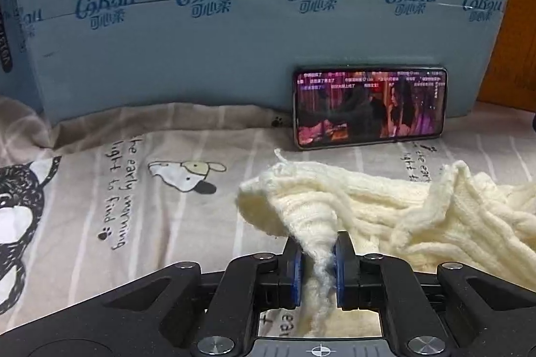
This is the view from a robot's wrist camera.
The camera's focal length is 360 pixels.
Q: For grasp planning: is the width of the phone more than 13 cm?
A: No.
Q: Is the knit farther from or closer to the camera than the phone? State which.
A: Closer.
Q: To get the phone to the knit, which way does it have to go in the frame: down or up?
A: Down.
